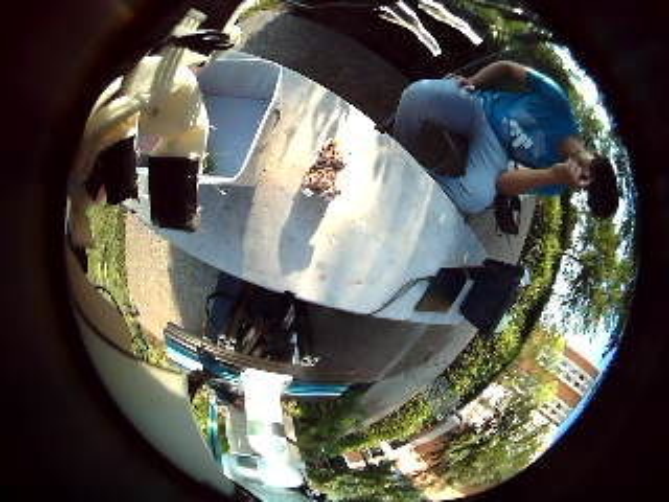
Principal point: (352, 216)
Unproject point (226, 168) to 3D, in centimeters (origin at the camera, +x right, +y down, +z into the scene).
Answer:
(-29.4, -15.4, 30.2)

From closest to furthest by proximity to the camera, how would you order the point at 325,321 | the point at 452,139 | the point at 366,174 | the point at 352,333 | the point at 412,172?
the point at 366,174 → the point at 412,172 → the point at 452,139 → the point at 325,321 → the point at 352,333

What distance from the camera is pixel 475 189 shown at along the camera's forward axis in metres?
0.53

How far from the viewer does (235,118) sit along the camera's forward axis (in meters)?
0.28

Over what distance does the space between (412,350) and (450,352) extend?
1.70 metres

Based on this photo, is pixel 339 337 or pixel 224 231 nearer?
pixel 224 231

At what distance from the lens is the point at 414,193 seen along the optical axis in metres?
0.52

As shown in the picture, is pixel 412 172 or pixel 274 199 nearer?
pixel 274 199

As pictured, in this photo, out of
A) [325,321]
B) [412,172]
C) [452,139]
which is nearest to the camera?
[412,172]

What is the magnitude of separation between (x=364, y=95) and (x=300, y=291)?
117.7 cm

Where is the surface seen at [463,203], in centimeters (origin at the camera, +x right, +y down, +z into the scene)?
(50.7, -12.3, 59.1)

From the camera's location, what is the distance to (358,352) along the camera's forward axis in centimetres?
136.6

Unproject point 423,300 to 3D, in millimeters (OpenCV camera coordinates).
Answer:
(357, 324, 668)

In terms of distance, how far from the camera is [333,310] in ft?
3.76

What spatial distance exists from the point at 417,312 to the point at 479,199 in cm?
60.7

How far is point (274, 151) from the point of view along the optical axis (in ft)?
1.14

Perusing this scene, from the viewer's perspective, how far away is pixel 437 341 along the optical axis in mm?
1944

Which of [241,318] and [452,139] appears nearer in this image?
[241,318]

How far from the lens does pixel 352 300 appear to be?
54.8 cm

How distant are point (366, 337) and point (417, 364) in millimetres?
1652

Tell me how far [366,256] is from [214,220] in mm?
466

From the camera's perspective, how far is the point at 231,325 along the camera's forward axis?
312mm

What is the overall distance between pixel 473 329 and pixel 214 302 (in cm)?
436.2
